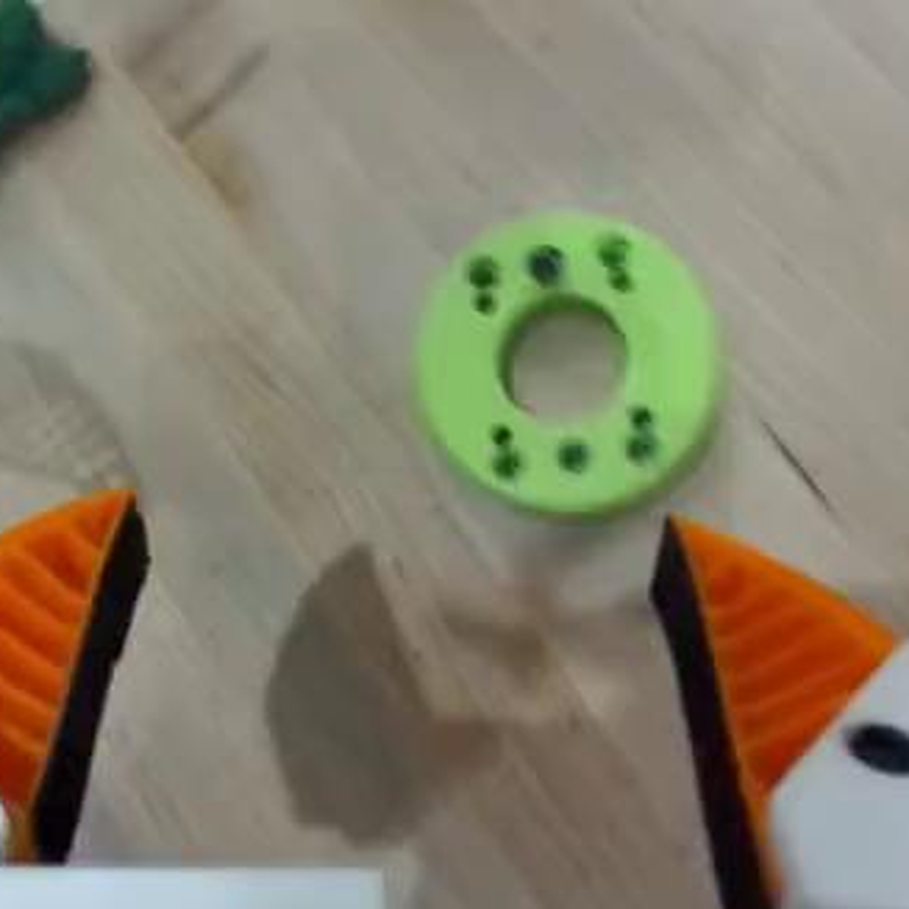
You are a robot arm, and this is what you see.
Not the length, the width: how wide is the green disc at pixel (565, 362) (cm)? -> 8.9 centimetres or so.
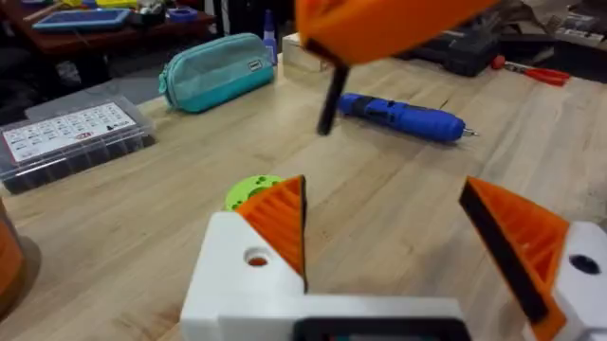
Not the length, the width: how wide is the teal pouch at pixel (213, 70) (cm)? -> 10.4 centimetres or so.
